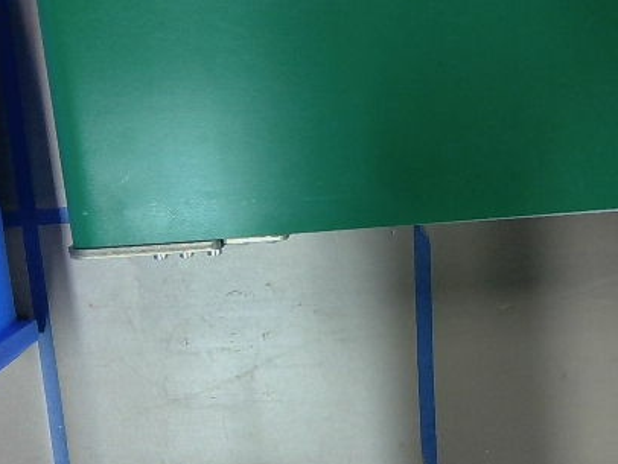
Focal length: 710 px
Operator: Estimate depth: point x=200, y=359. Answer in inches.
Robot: About 18.0 inches from the camera.
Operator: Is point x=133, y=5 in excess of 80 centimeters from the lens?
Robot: no
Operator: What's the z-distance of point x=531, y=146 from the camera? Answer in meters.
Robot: 0.350 meters, roughly.
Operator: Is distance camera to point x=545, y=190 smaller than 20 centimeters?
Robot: no
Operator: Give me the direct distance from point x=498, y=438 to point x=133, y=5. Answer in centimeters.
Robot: That's roughly 33.8 centimeters.
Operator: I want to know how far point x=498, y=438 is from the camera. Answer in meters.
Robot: It's roughly 0.452 meters from the lens.
